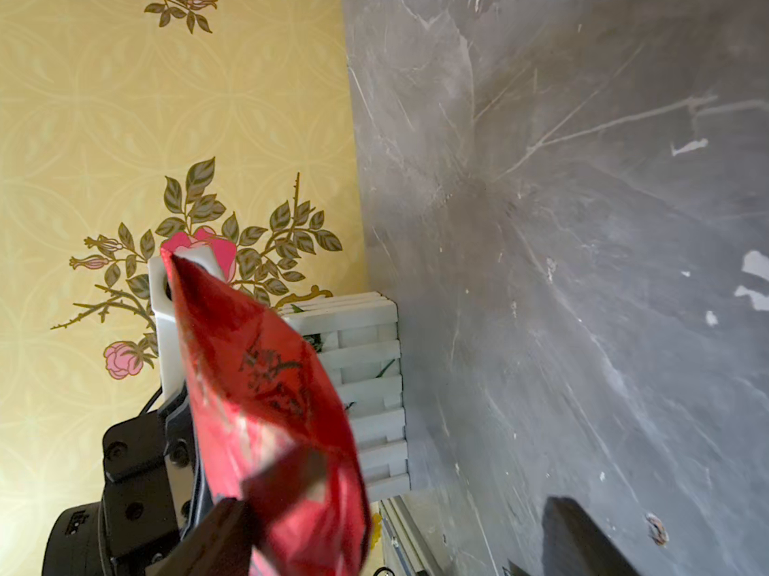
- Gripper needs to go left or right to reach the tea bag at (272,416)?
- Left, that's it.
